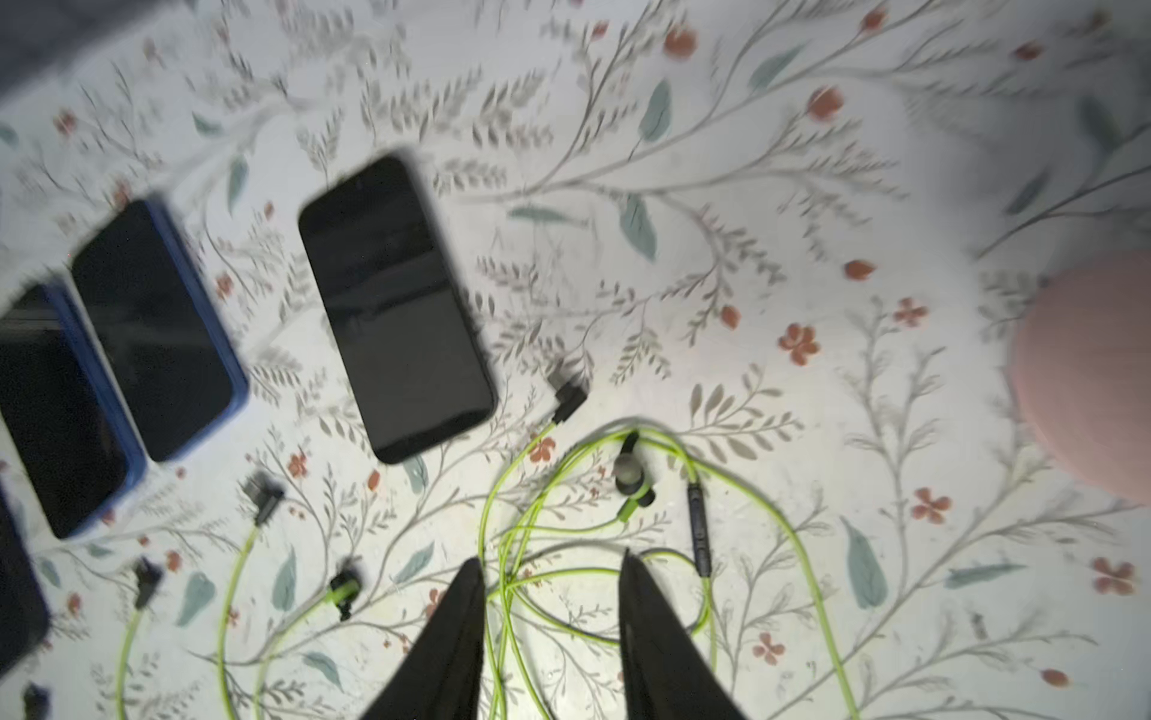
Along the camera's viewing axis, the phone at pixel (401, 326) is 21.2 centimeters out.
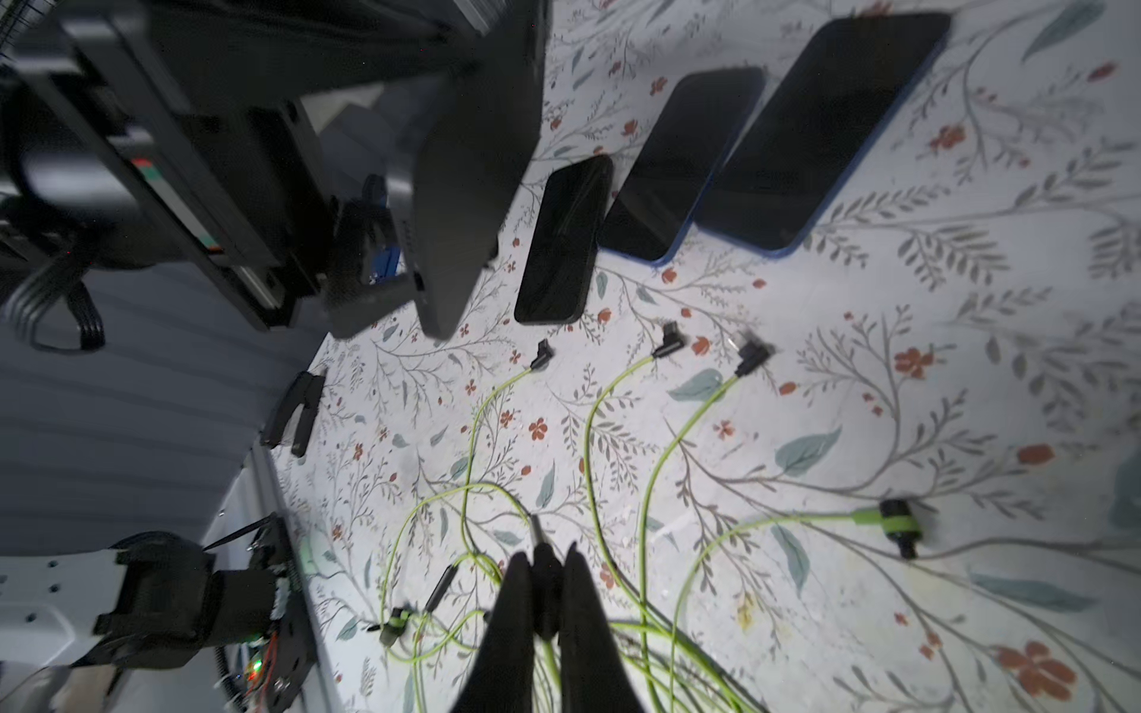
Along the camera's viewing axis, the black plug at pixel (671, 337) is 25.5 centimeters out.
